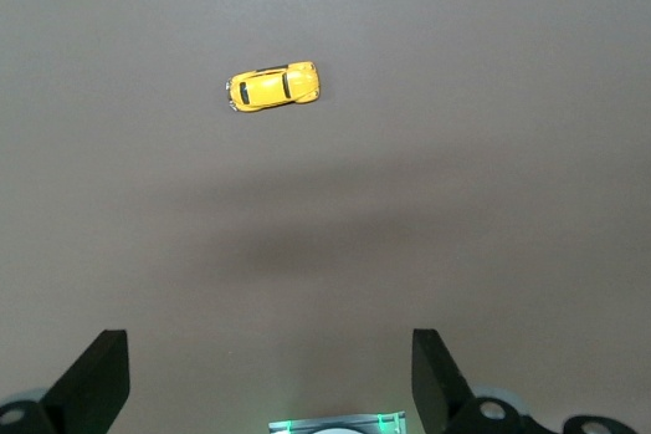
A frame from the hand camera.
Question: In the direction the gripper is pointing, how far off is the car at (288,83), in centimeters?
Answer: 40.2 cm more.

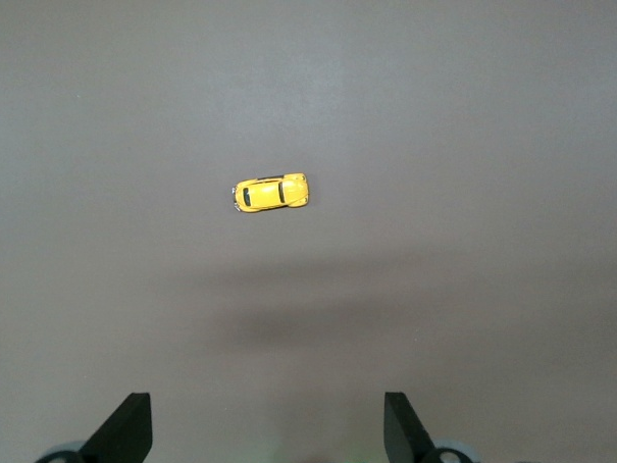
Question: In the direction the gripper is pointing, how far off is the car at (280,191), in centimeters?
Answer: 40.1 cm more.

